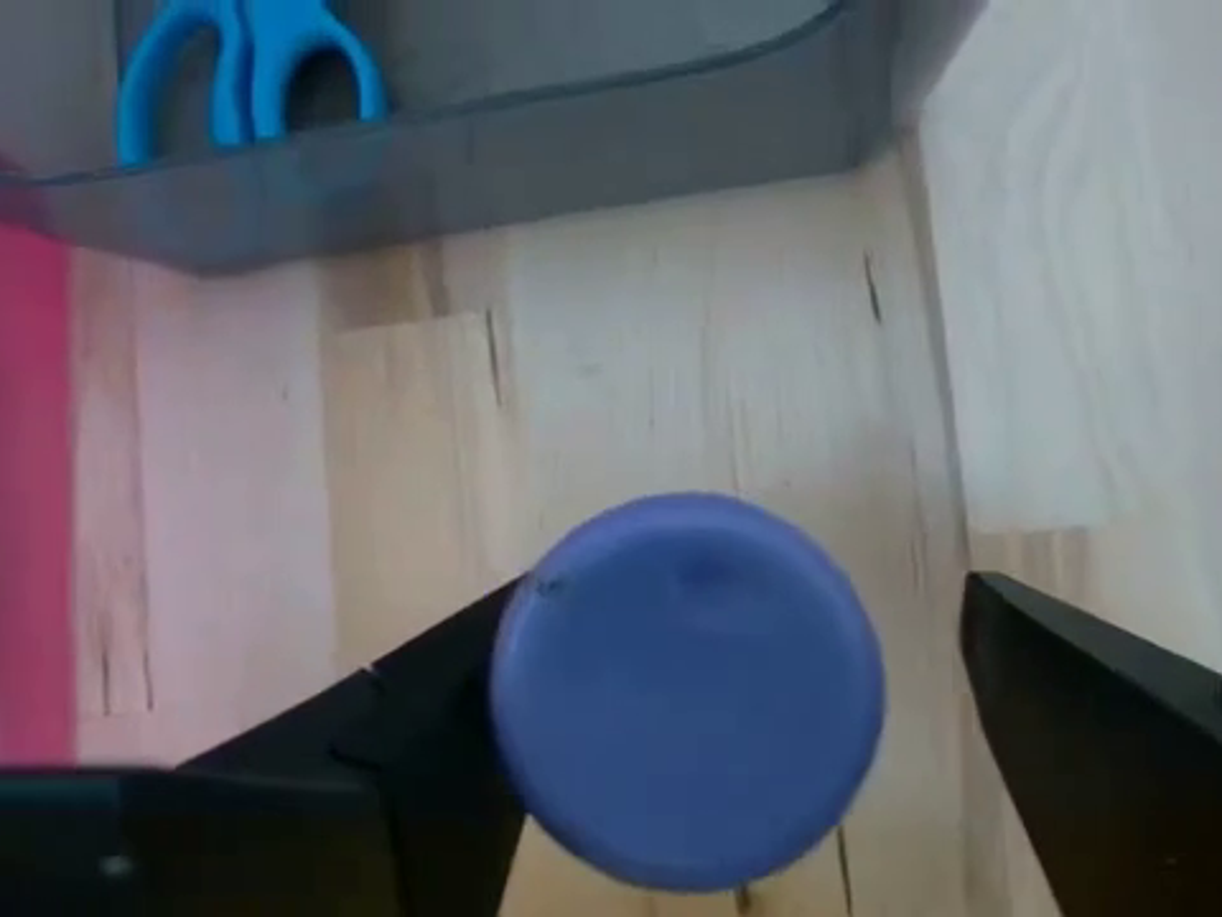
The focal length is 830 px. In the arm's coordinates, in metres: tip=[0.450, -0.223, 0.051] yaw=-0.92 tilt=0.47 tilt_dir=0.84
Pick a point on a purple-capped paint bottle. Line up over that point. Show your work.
Purple-capped paint bottle: at (688, 694)
Spot straight below the gripper: (768, 604)
Error right in the picture: about -0.007 m
Error up in the picture: about -0.004 m
Picture right, in the arm's axes = (cos(yaw), sin(yaw)) = (cos(-0.92), sin(-0.92)) = (0.606, -0.796)
Picture up, in the arm's axes = (-sin(yaw), cos(yaw)) = (0.796, 0.606)
Move = error right * picture right + error up * picture up = -0.007 * (0.606, -0.796) + (-0.004) * (0.796, 0.606) = (-0.007, 0.003) m
New position = tip + move = (0.450, -0.223) + (-0.007, 0.003) = (0.443, -0.220) m
Length of the move = sqrt((-0.007)^2 + 0.003^2) = 0.008 m
Lined up before moving (within 0.02 m)? 0.008 < 0.02, so yes
